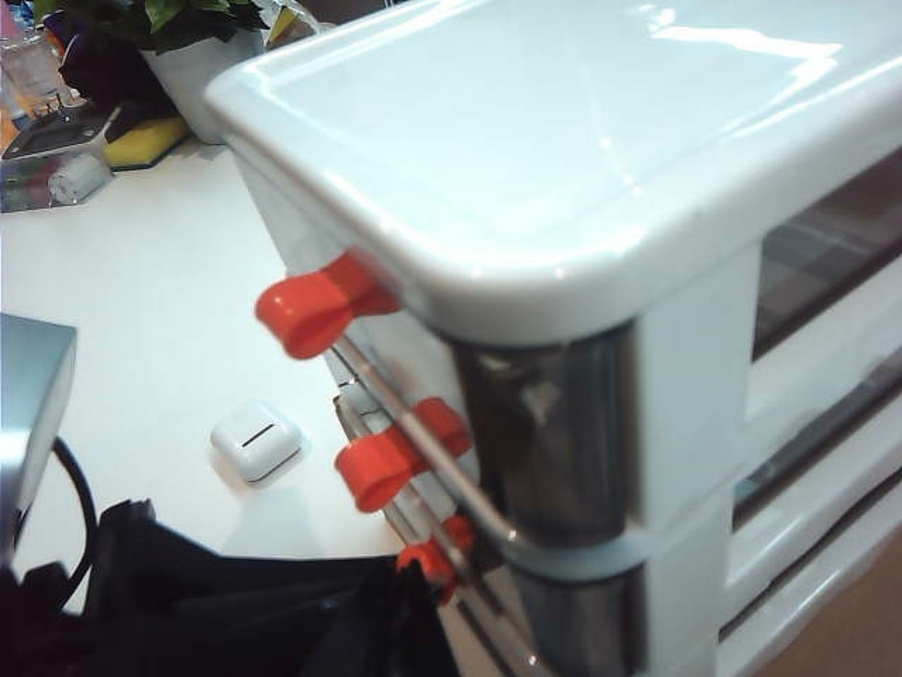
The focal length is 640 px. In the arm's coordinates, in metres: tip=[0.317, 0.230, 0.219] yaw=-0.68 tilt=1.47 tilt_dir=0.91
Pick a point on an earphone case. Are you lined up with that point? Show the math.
Earphone case: pixel (257, 439)
Where the gripper would land if lowered vertically: below the picture
Error right in the picture ≈ -0.148 m
Error up in the picture ≈ 0.216 m
Picture right, in the arm's axes = (cos(yaw), sin(yaw)) = (cos(-0.68), sin(-0.68)) = (0.778, -0.629)
Picture up, in the arm's axes = (-sin(yaw), cos(yaw)) = (0.629, 0.778)
Move = error right · picture right + error up · picture up = -0.148 · (0.778, -0.629) + 0.216 · (0.629, 0.778) = (0.021, 0.261) m
New position = tip + move = (0.317, 0.230) + (0.021, 0.261) = (0.338, 0.491) m
Distance to move = √(0.021² + 0.261²) = 0.262 m
Lined up (within 0.02 m)? 0.262 ≥ 0.02, so no
